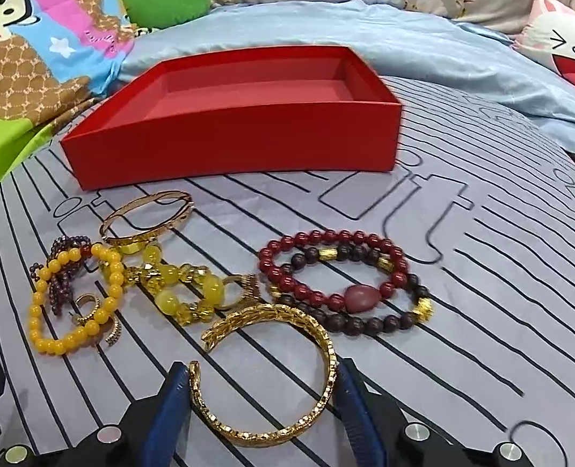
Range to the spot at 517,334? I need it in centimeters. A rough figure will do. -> That's 13 centimetres.
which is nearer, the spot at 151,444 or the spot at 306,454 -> Looks like the spot at 151,444.
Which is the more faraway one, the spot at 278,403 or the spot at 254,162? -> The spot at 254,162 is the more distant one.
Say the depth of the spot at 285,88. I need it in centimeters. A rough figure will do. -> It's 37 centimetres away.
